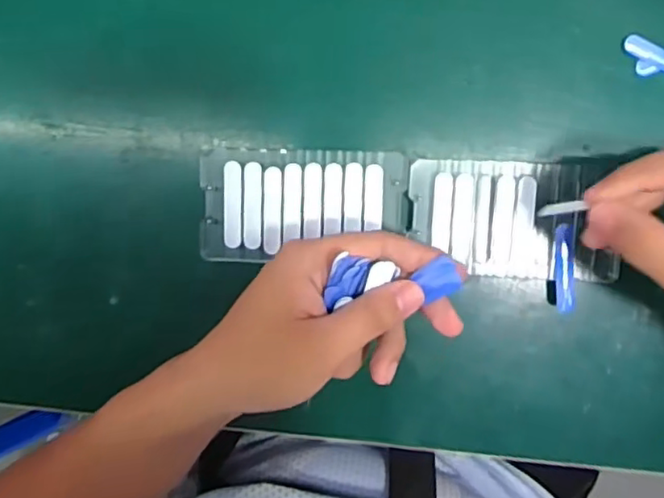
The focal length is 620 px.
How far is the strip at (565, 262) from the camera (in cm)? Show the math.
Edges: (563, 223), (563, 312)
True size ≈ 5.2 cm
Apparent size = 312 − 223 = 89 px
Depth = focal length × true size ÷ apparent size = 620 × 5.2 ÷ 89 = 36.2 cm
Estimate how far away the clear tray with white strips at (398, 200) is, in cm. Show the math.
Edges: (198, 171), (581, 192)
True size ≈ 22.7 cm
Apparent size = √((581 − 198)² + (192 − 171)²) = 384 px
Depth = focal length × true size ÷ apparent size = 620 × 22.7 ÷ 384 = 36.7 cm
